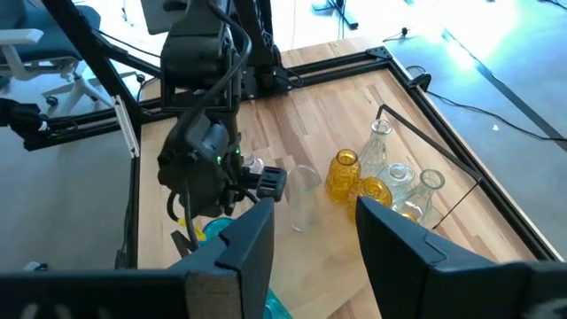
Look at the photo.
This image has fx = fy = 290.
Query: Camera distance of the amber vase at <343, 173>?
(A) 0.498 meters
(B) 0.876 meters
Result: A
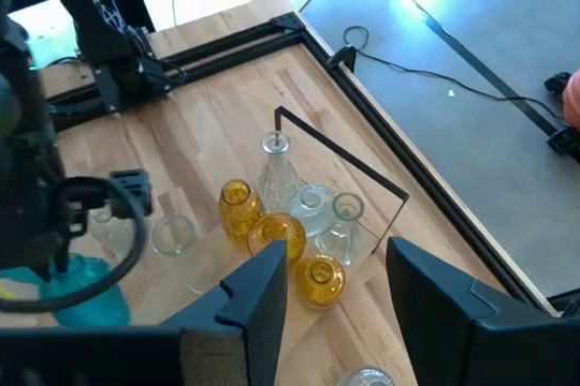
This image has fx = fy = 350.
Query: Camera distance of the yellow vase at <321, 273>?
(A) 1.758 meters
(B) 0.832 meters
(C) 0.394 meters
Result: C
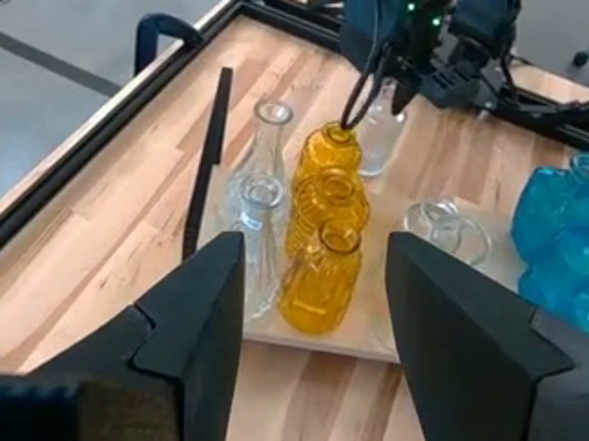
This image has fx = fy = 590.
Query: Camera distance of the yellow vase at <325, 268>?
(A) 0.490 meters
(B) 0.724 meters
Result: A
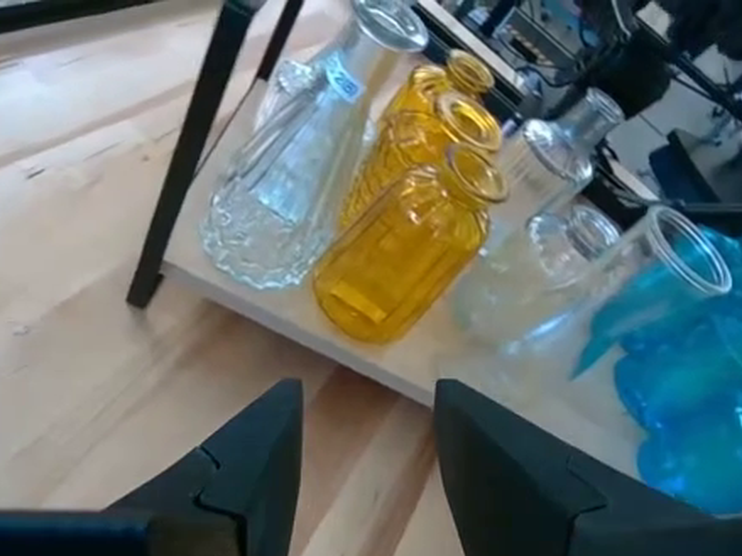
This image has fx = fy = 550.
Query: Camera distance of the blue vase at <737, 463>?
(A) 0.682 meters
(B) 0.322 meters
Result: B
